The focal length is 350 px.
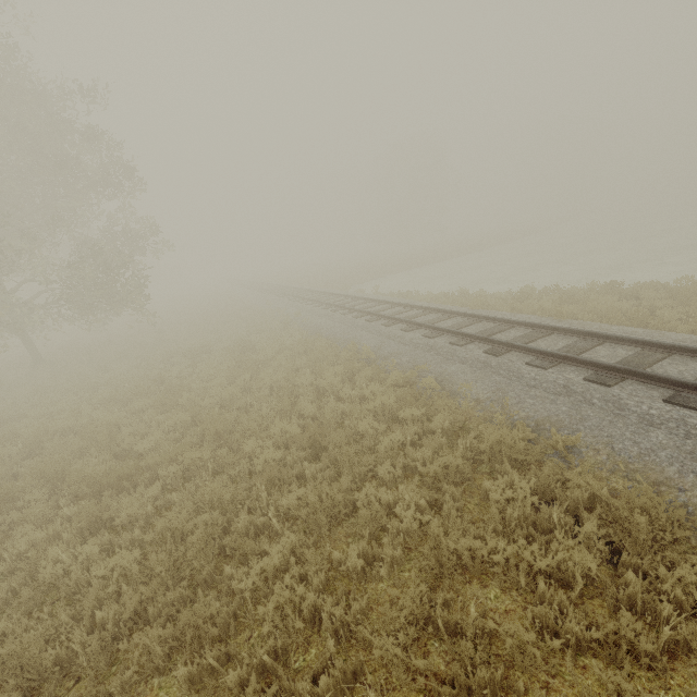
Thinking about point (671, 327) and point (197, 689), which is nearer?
point (197, 689)

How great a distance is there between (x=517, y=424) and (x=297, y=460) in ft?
12.8

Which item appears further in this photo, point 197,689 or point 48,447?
point 48,447

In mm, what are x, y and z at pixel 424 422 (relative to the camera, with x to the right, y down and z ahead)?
(1612, 1566, 7422)

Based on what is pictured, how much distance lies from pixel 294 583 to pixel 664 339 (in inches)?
364

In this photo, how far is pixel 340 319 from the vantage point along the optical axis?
15406 mm

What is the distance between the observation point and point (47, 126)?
16.3m

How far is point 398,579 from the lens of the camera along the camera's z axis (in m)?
4.15

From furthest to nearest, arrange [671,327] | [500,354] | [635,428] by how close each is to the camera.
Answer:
[671,327] > [500,354] > [635,428]

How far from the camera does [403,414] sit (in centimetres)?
697

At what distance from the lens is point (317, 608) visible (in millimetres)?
3924

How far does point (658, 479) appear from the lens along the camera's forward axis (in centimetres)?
442

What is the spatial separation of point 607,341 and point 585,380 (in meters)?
2.07

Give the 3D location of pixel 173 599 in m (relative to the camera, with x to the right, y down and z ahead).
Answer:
(-2.14, 3.07, 4.26)

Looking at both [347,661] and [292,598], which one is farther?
[292,598]

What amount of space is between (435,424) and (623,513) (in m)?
3.07

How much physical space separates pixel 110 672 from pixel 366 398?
6.20 meters

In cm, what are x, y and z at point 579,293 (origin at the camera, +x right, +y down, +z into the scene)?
(865, -206, 1302)

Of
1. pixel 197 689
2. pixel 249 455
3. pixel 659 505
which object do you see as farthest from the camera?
pixel 249 455

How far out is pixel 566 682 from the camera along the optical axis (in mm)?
3061

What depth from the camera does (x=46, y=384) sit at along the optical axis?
14.2m

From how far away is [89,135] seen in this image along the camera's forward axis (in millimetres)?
16031
